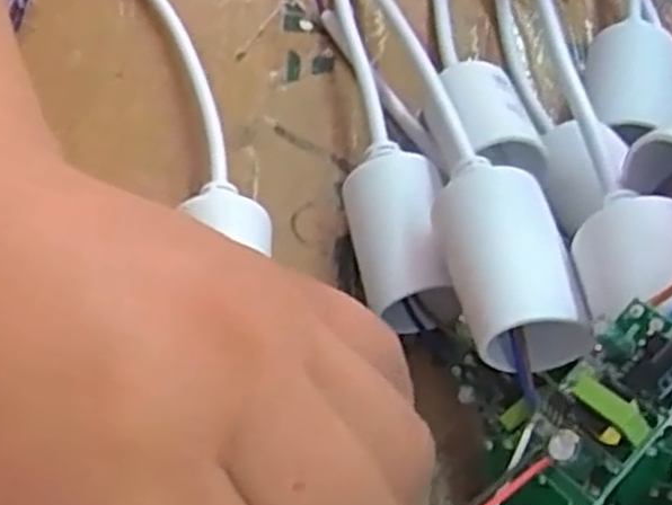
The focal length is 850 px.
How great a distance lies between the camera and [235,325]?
143mm

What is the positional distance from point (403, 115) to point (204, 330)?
0.149m

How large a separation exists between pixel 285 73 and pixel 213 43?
0.093ft

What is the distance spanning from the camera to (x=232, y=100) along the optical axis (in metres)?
0.275

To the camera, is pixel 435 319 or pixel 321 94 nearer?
pixel 435 319

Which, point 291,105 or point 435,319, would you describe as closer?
point 435,319

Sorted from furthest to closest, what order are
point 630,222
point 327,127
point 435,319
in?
1. point 327,127
2. point 435,319
3. point 630,222

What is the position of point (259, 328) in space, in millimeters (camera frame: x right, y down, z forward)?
(-13, 13, 145)

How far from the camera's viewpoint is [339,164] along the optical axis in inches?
10.29

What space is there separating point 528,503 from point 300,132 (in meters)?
0.132

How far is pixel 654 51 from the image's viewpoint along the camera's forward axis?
0.900 ft

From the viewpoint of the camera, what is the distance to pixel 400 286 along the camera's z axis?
0.696 feet

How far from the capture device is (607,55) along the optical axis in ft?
0.920

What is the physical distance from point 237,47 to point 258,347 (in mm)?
169

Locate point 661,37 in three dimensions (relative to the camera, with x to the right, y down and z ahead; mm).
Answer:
(104, -69, 270)

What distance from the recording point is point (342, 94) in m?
0.275

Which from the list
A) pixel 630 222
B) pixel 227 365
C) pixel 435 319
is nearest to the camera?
pixel 227 365

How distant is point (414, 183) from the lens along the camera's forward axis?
0.229 m

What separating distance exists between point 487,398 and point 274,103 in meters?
0.118

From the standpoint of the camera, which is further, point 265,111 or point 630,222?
point 265,111

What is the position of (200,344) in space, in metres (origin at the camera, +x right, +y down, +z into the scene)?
(-0.022, 0.015, 0.138)

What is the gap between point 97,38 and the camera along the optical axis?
0.288 metres
